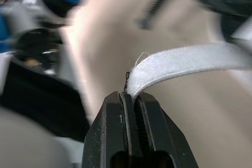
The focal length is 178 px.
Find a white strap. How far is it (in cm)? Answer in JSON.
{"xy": [185, 62], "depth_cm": 7.5}
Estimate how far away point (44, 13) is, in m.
0.22
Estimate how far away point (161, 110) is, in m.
0.07
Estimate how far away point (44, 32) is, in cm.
23.8
